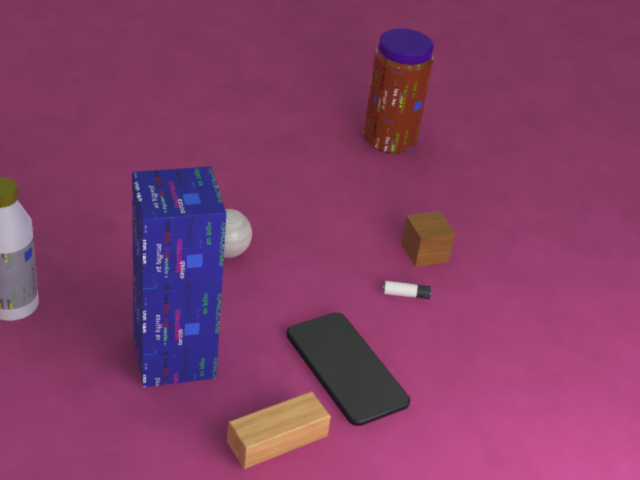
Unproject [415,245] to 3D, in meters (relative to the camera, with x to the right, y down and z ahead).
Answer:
(0.107, 0.006, 1.191)

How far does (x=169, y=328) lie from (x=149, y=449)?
110mm

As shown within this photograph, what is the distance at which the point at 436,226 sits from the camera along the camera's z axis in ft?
3.915

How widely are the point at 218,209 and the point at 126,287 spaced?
10.07 inches

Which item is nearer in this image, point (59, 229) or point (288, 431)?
point (288, 431)

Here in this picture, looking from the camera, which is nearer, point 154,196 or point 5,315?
point 154,196

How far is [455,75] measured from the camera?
1.542 m

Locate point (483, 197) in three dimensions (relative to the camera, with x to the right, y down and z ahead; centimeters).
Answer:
(20.2, -5.2, 131.7)

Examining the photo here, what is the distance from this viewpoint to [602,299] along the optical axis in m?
1.190

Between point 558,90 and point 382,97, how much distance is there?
34.9 cm

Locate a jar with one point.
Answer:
(398, 90)

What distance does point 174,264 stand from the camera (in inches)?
36.60

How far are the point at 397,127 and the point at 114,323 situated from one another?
45.8 centimetres

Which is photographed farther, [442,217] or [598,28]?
[598,28]

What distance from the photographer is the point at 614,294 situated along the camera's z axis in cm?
119.9

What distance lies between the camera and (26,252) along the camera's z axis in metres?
1.030

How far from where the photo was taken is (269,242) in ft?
3.959

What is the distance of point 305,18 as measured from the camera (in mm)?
1629

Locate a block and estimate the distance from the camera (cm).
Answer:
(278, 429), 95.8 cm
